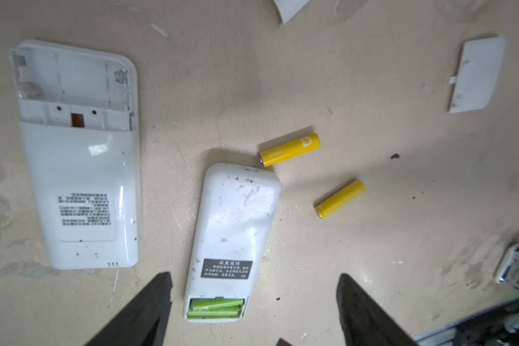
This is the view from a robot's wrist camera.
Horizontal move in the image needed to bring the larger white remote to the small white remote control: right.
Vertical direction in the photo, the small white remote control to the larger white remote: up.
